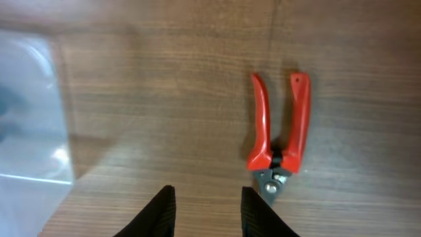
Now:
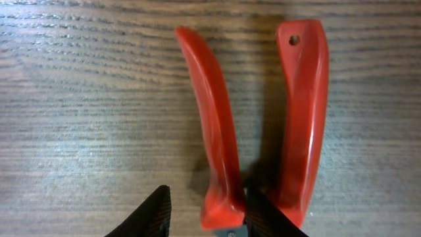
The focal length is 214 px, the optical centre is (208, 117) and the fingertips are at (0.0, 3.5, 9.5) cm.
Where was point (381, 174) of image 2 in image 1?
[344, 148]
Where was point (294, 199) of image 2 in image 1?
[295, 152]
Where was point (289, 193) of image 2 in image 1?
[293, 150]
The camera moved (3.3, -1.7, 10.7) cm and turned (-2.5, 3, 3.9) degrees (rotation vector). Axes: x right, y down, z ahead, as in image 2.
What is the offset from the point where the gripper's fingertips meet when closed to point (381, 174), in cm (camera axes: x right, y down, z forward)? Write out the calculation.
In image 1: (344, 148)
Lens distortion: small
Without the rotation = (344, 148) rotated by (2.5, -3, -3.9) degrees = (330, 129)
Parallax in x = 330 - 381 = -51 px
Pixels from centre = 330 - 208 = 122 px
Depth = (focal length * move right - pixels from centre * move ahead) / parallax = (214 * 3.3 - 122 * 10.7) / (-51) = (706.2 - 1305.4) / (-51) = -599.2 / (-51) = 11.7 cm
Right of the camera ≈ 9.6 cm
Down from the camera ≈ 3.2 cm
Offset = (right, down, depth) - fingertips = (9.6, 3.2, 11.7) - (0.0, 3.5, 9.5) = (9.6, -0.3, 2.2) cm
Between the fingers? no
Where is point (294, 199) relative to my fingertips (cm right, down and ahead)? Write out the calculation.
In image 1: (295, 152)
Lens distortion: small
Without the rotation = (295, 152) rotated by (2.5, -3, -3.9) degrees = (284, 136)
Parallax in y = 136 - 199 = -63 px
Pixels from centre = 136 - 117 = 19 px
Depth = (focal length * move down - pixels from centre * move ahead) / parallax = (214 * (-1.7) - 19 * 10.7) / (-63) = (-363.8 - 203.3) / (-63) = -567.1 / (-63) = 9.0 cm
Right of the camera = (x - centre x) * depth / focal length = (294 - 208) * 9.0 / 214 = 3.6 cm
Down from the camera = (y - centre y) * depth / focal length = (199 - 117) * 9.0 / 214 = 3.4 cm
Offset = (right, down, depth) - fingertips = (3.6, 3.4, 9.0) - (0.0, 3.5, 9.5) = (3.6, -0.1, -0.5) cm
Between the fingers? maybe
